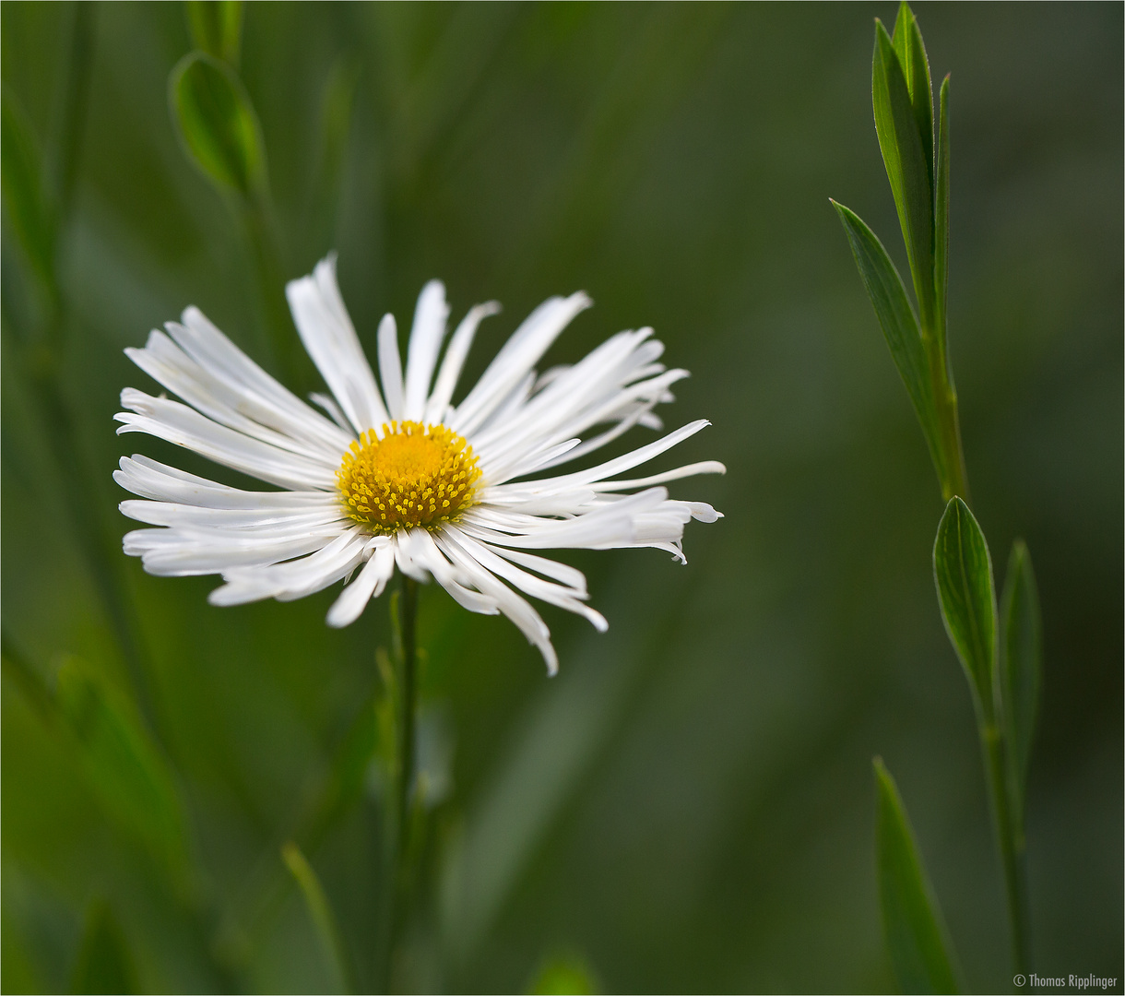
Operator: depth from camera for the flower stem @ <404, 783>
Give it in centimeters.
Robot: 9.6 cm.
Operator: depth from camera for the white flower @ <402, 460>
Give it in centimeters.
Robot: 10.9 cm.
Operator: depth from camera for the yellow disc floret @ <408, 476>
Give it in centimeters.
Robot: 10.8 cm.
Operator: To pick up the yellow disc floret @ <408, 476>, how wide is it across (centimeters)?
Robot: 1.1 cm.
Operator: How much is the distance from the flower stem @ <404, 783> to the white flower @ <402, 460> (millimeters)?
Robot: 26 mm.
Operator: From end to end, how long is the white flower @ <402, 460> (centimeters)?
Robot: 4.7 cm.
